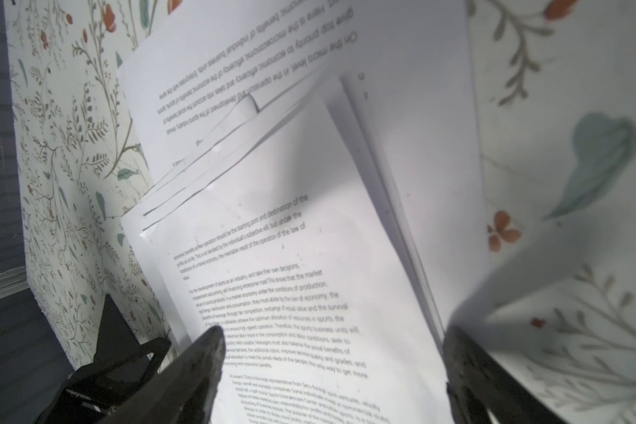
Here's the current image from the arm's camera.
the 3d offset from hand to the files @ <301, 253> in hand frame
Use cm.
Left: 1.6 centimeters / up: 1.1 centimeters / forward: 3.7 centimeters.
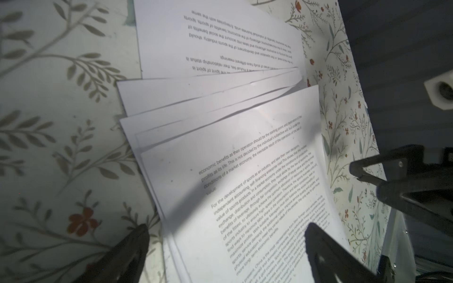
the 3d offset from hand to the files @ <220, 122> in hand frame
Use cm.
Left: 0.3 centimeters / up: 3.9 centimeters / forward: 6.9 centimeters.
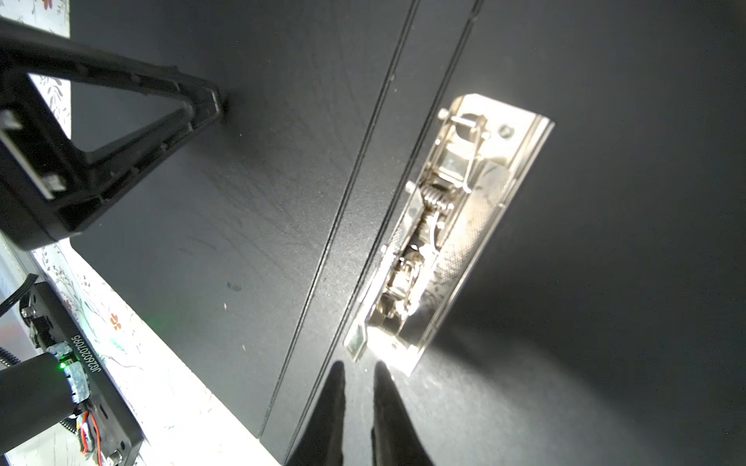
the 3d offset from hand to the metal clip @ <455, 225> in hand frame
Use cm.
Right: 3.4 centimeters / up: 4.7 centimeters / forward: 1.9 centimeters.
